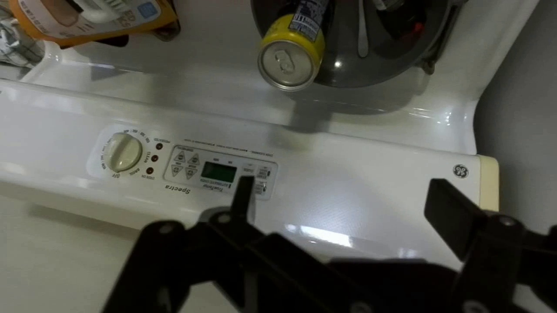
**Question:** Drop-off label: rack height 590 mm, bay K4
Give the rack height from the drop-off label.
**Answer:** 590 mm

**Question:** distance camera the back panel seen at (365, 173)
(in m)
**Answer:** about 0.400 m

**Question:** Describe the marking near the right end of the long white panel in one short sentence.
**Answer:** It is a small, dark, round GE logo.

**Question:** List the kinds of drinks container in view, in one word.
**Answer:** Can

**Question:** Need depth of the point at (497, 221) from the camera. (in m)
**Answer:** about 0.116 m

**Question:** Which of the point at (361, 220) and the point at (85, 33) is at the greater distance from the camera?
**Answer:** the point at (85, 33)

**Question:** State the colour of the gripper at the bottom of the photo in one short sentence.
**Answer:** The gripper is black.

